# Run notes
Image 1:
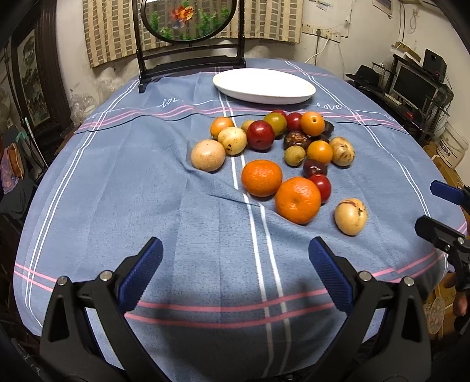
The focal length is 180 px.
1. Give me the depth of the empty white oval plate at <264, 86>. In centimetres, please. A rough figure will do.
43 centimetres
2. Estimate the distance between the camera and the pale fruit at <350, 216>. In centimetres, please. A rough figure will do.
15 centimetres
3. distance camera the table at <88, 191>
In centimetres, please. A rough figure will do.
20 centimetres
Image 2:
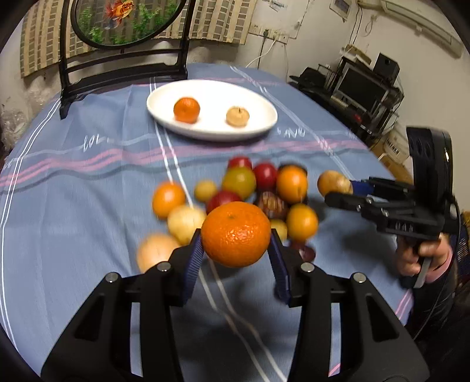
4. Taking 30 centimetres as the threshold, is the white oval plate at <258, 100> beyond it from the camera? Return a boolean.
True
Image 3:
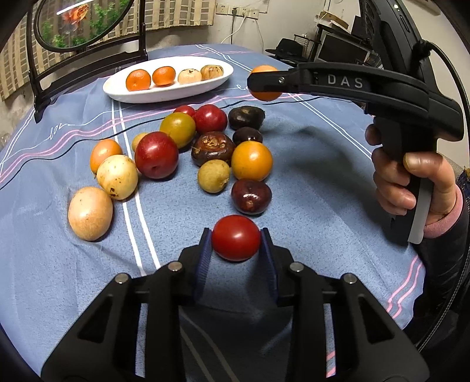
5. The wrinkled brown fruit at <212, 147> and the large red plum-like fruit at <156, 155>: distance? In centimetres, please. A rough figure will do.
5 centimetres
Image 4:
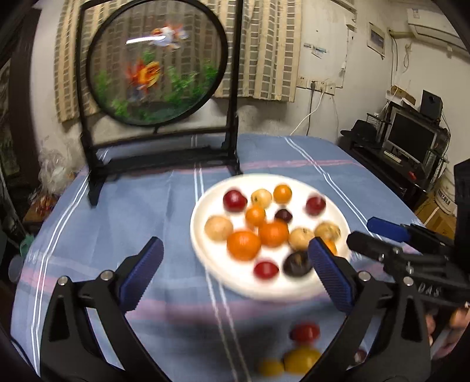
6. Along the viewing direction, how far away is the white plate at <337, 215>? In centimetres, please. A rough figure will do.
28 centimetres
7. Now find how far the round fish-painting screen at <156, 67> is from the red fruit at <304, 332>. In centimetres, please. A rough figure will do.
47 centimetres
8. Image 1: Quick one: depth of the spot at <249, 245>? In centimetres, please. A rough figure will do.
16 centimetres
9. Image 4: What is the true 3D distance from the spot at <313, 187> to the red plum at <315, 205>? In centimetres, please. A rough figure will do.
11 centimetres
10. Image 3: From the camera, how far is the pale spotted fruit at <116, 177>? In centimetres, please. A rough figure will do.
12 centimetres
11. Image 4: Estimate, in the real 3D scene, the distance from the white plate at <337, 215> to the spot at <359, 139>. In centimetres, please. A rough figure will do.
102 centimetres
